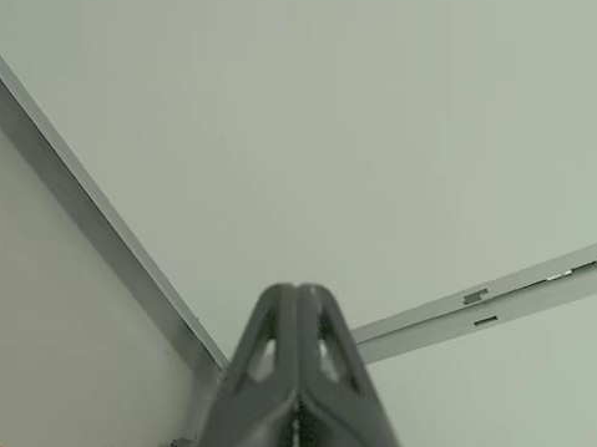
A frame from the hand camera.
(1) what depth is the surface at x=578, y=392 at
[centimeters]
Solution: 96.9
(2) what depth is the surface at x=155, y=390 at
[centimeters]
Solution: 89.4
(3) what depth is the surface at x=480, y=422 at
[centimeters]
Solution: 101.5
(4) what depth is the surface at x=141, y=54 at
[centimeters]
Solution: 74.0
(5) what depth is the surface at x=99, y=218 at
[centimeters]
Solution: 94.2
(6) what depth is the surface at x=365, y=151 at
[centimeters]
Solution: 79.0
